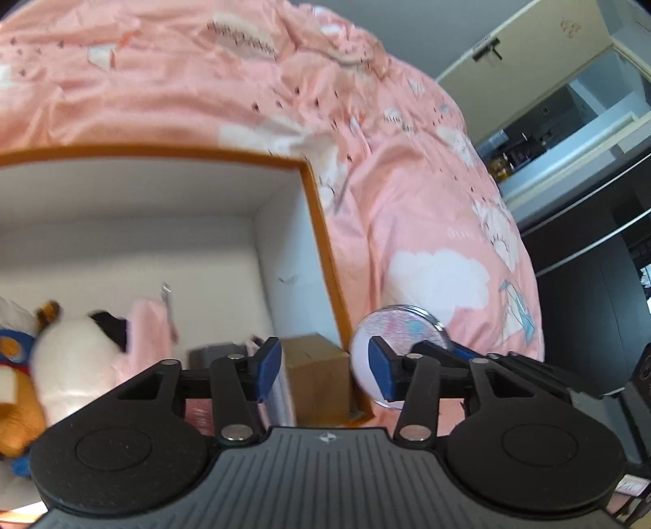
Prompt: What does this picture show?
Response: A black gripper is held over a pink patterned bed with a white, orange-rimmed box holding plush toys and other items, with an open cabinet behind.

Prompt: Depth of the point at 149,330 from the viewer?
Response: approximately 16.9 cm

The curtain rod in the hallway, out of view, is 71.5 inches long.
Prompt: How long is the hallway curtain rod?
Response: The hallway curtain rod is 71.5 inches long.

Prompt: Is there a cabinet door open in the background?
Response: Yes, a cabinet door is open in the background.

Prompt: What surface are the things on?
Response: A bed with printed bedding

